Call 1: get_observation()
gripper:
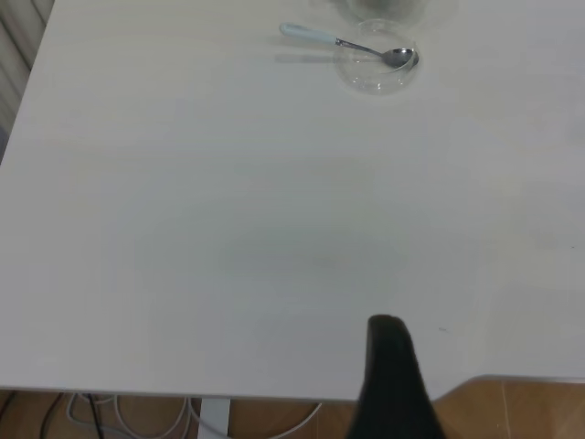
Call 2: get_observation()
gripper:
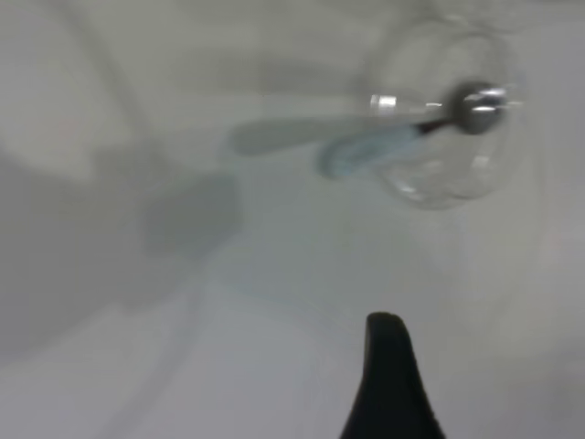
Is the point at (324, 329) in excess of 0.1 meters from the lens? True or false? True.
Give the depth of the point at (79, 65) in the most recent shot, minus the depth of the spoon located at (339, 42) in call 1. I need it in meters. -0.426 meters.
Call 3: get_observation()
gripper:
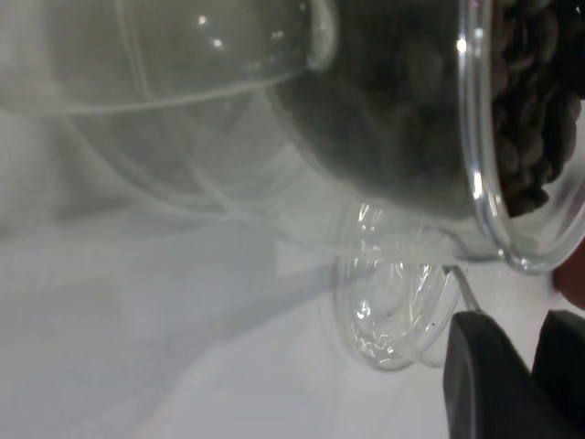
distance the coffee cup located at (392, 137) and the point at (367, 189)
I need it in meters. 0.018 meters.
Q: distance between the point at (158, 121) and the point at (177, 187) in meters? 0.017 meters.
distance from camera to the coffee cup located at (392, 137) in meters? 0.080 meters.
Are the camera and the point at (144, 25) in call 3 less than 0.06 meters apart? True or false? False.
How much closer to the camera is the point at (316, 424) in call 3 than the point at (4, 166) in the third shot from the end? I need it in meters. 0.339 meters.
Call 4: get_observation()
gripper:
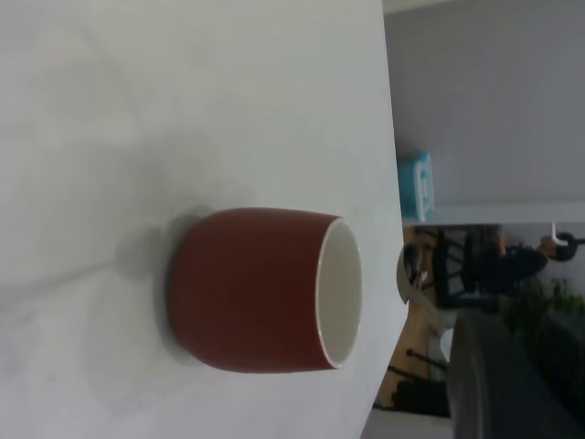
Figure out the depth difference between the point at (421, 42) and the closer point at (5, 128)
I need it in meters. 1.097 meters.
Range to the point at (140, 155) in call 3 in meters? 0.125 meters.
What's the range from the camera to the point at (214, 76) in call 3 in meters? 0.134 meters.
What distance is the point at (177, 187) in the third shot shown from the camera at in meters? 0.135 meters.
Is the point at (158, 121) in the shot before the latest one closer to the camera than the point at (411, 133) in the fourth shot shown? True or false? True.
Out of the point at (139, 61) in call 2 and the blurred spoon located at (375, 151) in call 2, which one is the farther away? The blurred spoon located at (375, 151) in call 2.
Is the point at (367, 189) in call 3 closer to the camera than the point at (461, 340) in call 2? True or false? True.
